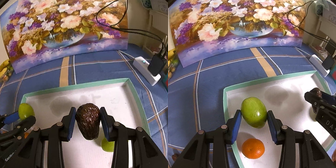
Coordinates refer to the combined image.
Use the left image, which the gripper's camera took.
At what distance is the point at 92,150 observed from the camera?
114mm

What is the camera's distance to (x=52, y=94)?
0.194 m

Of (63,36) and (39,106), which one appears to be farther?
(63,36)

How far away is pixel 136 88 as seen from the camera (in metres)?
0.187

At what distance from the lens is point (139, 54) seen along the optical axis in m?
0.302

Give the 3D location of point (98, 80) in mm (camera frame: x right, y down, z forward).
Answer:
(41, -10, 217)

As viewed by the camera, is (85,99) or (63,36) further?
(63,36)

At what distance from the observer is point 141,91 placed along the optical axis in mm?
176

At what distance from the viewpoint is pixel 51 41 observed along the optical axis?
0.266 metres

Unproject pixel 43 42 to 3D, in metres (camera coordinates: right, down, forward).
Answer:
(-0.166, -0.170, 0.262)

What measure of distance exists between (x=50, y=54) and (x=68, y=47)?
0.084 meters

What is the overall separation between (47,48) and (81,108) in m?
0.293

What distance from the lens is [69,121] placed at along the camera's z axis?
78 millimetres

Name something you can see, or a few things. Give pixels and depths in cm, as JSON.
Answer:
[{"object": "small green fruit", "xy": [107, 146], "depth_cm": 9.5}, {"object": "dark wrinkled avocado", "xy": [88, 121], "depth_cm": 9.3}, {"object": "white power strip", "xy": [145, 70], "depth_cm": 20.0}]

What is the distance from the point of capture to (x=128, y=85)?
0.574ft

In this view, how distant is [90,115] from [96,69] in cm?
17.6

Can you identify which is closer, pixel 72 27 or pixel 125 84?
pixel 125 84

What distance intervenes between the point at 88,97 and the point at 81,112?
8.9cm
